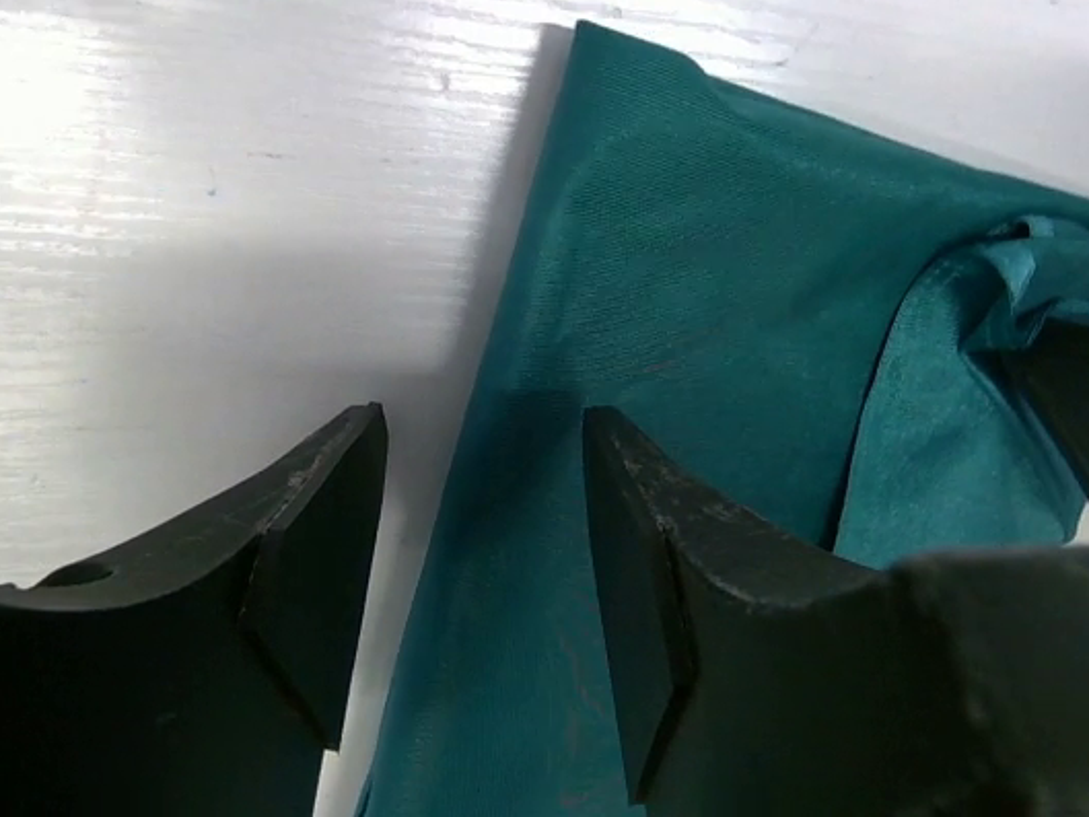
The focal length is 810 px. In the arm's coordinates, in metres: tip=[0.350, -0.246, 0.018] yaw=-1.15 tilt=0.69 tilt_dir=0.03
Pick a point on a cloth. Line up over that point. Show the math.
Cloth: pixel (750, 272)
Spot straight below the gripper: (472, 411)
Gap right in the image ≈ 0.059 m
Gap up in the image ≈ 0.023 m
Image right, in the arm's axes = (cos(yaw), sin(yaw)) = (cos(-1.15), sin(-1.15)) = (0.408, -0.913)
Image up, in the arm's axes = (-sin(yaw), cos(yaw)) = (0.913, 0.408)
Move = gap right × image right + gap up × image up = 0.059 × (0.408, -0.913) + 0.023 × (0.913, 0.408) = (0.045, -0.044) m
New position = tip + move = (0.350, -0.246) + (0.045, -0.044) = (0.395, -0.290) m
Distance to move = √(0.045² + (-0.044)²) = 0.063 m
Lined up to begin with (within 0.02 m)? 0.063 ≥ 0.02, so no
